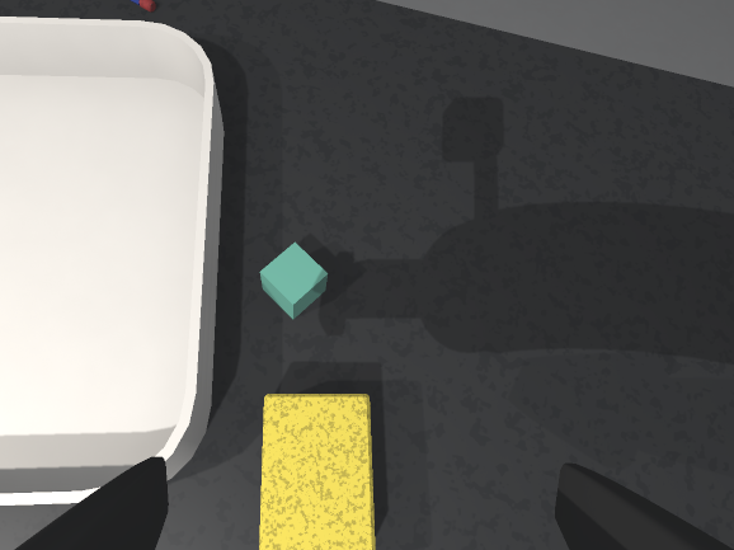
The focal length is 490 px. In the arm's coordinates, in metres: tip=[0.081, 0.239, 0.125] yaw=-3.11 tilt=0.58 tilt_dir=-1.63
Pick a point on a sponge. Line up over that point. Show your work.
Sponge: at (316, 487)
Going straight down, the gripper lands at: (332, 482)
Error right in the picture ≈ -0.007 m
Error up in the picture ≈ -0.003 m
Picture right, in the arm's axes = (cos(yaw), sin(yaw)) = (cos(-3.11), sin(-3.11)) = (-1.000, -0.032)
Picture up, in the arm's axes = (-sin(yaw), cos(yaw)) = (0.032, -1.000)
Move = error right × picture right + error up × picture up = -0.007 × (-1.000, -0.032) + (-0.003) × (0.032, -1.000) = (0.007, 0.003) m
Goal = tip + move = (0.081, 0.239) + (0.007, 0.003) = (0.088, 0.242) m
Distance to move = √(0.007² + 0.003²) = 0.008 m
Lined up already (within 0.02 m)? 0.008 < 0.02, so yes
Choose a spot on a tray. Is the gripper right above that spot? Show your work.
Tray: at (64, 254)
Going straight down, the gripper lands at: (332, 482)
Error right in the picture ≈ -0.171 m
Error up in the picture ≈ 0.135 m
Picture right, in the arm's axes = (cos(yaw), sin(yaw)) = (cos(-3.11), sin(-3.11)) = (-1.000, -0.032)
Picture up, in the arm's axes = (-sin(yaw), cos(yaw)) = (0.032, -1.000)
Move = error right × picture right + error up × picture up = -0.171 × (-1.000, -0.032) + 0.135 × (0.032, -1.000) = (0.175, -0.130) m
Goal = tip + move = (0.081, 0.239) + (0.175, -0.130) = (0.256, 0.109) m
Distance to move = √(0.175² + (-0.130)²) = 0.218 m
Lined up (within 0.02 m)? 0.218 ≥ 0.02, so no
